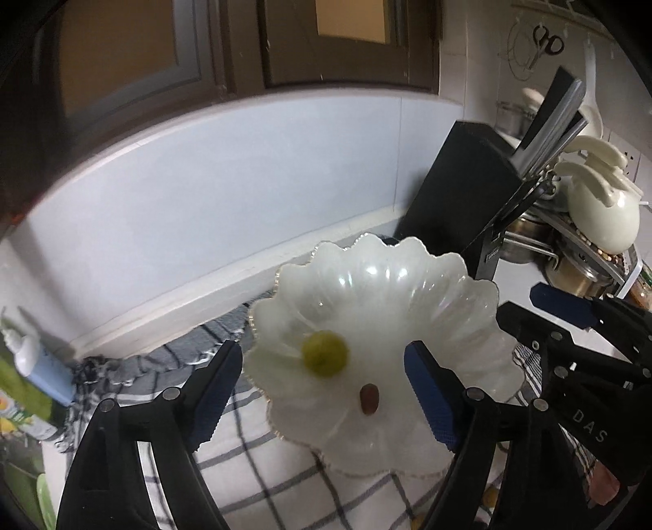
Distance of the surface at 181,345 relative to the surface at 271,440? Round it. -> 17 centimeters
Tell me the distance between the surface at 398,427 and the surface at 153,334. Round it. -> 32 centimeters
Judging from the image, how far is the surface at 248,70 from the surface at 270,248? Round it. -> 24 centimeters
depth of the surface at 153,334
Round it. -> 28 centimeters
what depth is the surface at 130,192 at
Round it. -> 19 centimeters
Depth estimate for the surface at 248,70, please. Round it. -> 22 centimeters
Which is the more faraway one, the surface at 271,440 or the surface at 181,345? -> the surface at 181,345
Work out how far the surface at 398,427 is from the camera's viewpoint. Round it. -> 20 centimeters
